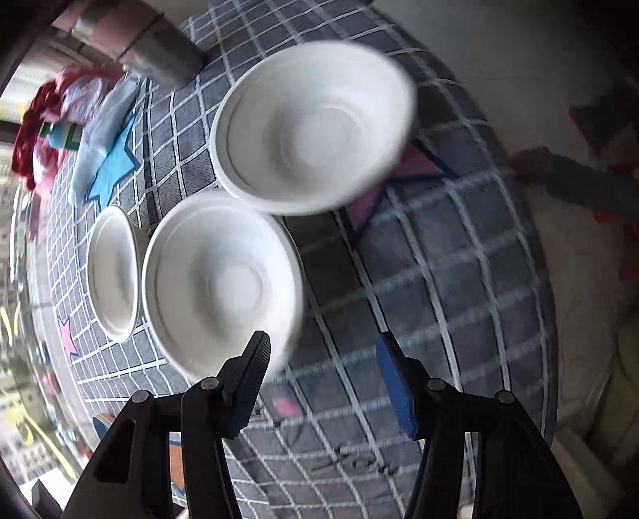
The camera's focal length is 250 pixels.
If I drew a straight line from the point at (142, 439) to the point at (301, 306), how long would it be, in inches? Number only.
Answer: 3.9
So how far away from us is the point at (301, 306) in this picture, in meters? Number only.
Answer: 0.129
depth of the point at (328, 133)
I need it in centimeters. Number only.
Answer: 14.7
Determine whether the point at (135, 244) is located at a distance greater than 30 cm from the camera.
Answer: Nope.
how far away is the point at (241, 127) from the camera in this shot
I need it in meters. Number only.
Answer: 0.132
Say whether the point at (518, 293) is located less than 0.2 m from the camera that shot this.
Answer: Yep.
